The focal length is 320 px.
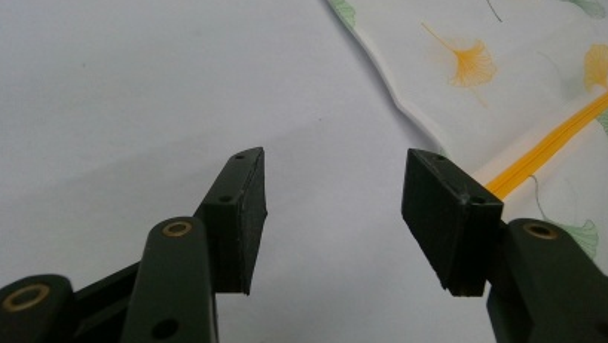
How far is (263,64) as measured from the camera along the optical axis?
177mm

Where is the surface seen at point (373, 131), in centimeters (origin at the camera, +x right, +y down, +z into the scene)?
(3.9, -2.3, 18.2)

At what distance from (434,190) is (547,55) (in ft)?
0.797

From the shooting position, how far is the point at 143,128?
0.147m

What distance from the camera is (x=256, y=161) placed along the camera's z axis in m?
0.101

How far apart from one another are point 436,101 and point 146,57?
0.548 feet

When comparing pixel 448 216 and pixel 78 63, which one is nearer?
pixel 448 216

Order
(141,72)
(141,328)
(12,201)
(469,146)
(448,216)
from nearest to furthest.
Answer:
(141,328)
(448,216)
(12,201)
(141,72)
(469,146)

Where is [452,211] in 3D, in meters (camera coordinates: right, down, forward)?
(0.036, 0.010, 0.077)

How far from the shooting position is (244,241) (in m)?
0.079

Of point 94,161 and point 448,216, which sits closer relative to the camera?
point 448,216

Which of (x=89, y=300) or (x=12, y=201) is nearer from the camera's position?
(x=89, y=300)

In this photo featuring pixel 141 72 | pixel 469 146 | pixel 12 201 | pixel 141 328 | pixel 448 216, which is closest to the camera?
pixel 141 328

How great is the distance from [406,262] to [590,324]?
11.7cm

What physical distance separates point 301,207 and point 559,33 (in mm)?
271

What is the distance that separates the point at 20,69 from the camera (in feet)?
0.462

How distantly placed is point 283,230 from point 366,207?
0.148 ft

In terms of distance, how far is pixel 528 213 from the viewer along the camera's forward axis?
0.634ft

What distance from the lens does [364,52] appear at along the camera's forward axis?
0.200m

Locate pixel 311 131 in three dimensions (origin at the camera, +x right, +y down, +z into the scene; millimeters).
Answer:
(4, -21, 171)

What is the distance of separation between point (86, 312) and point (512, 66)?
0.278 meters

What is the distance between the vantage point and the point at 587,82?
25.0cm

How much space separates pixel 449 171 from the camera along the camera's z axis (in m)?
0.088
